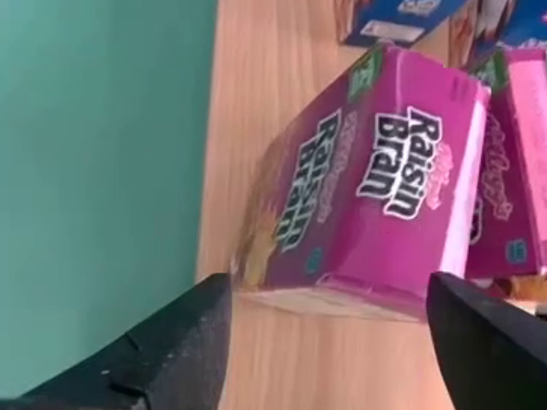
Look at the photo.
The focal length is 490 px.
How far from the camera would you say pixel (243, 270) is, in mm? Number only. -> 197
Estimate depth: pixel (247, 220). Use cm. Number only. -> 22.7
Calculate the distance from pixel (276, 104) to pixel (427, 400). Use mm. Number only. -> 172
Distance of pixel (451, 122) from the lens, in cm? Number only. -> 12.9
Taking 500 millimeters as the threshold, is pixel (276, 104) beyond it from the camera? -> no
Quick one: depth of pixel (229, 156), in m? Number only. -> 0.244
